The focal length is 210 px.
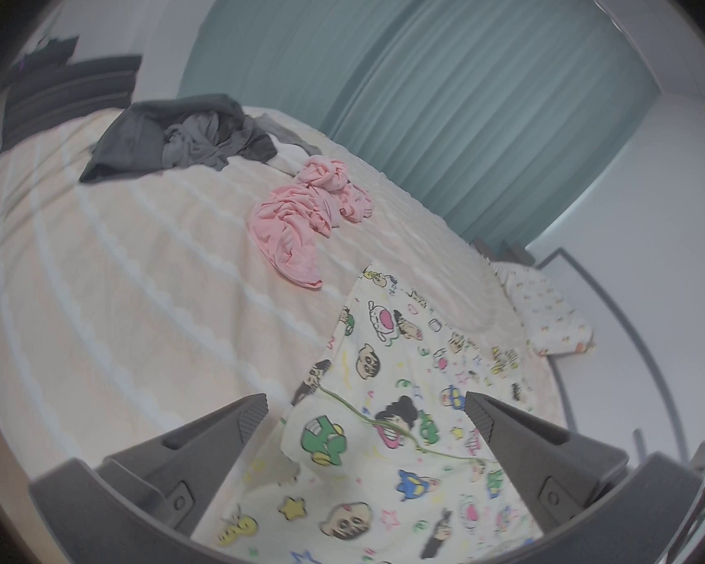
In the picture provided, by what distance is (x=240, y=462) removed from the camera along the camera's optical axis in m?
0.12

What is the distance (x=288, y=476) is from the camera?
12.4 centimetres

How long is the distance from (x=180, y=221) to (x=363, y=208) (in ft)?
1.35

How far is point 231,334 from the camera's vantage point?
18.2cm

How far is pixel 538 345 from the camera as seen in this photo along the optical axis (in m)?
0.67

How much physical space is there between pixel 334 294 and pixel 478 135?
1.47 metres

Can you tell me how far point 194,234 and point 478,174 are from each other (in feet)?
5.14

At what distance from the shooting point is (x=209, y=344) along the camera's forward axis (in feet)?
0.55

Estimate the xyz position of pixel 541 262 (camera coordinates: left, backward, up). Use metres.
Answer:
(-1.303, -1.129, 0.156)

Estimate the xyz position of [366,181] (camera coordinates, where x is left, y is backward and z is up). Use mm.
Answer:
(-52, -802, 406)

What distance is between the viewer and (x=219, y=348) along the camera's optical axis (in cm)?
16.8

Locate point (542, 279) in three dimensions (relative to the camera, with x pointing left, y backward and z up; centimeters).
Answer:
(-112.7, -97.3, 3.2)

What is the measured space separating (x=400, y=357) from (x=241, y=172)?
46.0 cm

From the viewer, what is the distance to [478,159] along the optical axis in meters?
1.14

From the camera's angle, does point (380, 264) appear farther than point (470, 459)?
Yes

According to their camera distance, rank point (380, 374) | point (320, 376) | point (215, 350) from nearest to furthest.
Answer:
point (215, 350) < point (320, 376) < point (380, 374)

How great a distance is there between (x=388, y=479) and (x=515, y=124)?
174.6 centimetres

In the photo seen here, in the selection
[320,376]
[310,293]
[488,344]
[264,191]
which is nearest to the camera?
[320,376]

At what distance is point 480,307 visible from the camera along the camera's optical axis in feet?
1.95

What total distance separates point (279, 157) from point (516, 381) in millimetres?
772

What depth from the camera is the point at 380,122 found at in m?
1.16

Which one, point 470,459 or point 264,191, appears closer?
point 470,459
